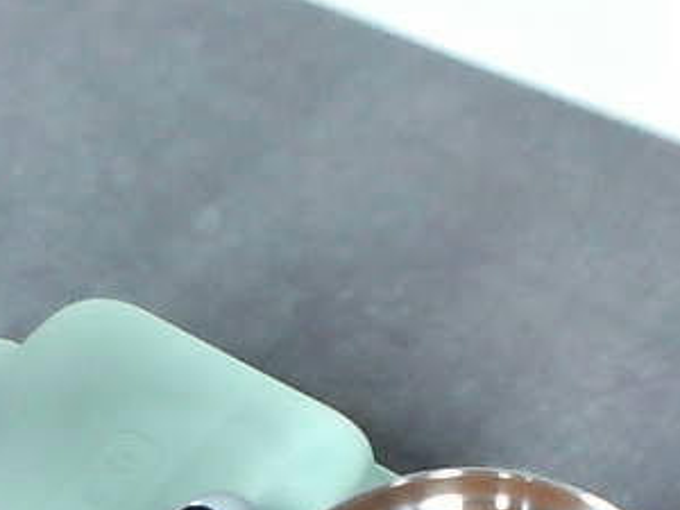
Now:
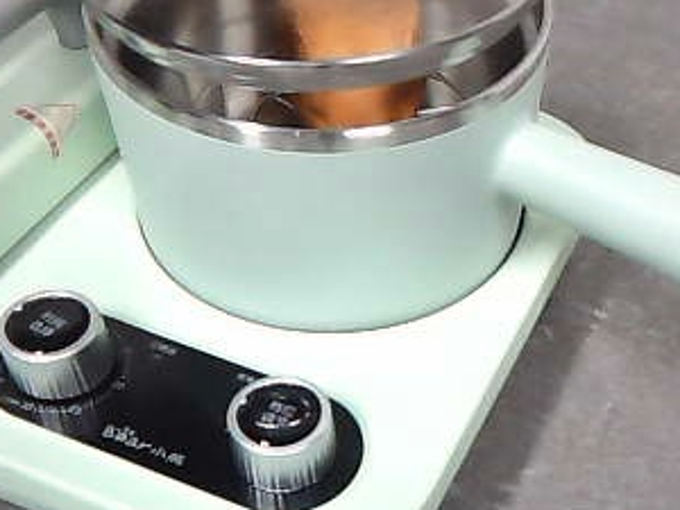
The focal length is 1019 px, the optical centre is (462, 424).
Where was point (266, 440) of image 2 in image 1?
out of view
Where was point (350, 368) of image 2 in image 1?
out of view
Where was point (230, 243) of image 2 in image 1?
out of view
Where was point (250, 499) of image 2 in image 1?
out of view
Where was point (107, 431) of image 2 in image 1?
out of view
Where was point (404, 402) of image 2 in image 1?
out of view
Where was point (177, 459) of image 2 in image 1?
out of view
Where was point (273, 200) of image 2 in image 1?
out of view
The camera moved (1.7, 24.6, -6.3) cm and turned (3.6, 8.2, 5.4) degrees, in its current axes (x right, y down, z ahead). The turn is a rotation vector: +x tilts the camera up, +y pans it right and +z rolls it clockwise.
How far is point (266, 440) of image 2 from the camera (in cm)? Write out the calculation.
Match in image 1: out of view, so can't triangulate
Estimated depth ≈ 31.4 cm
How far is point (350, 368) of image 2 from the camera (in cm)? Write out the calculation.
Match in image 1: out of view, so can't triangulate
Estimated depth ≈ 35.9 cm
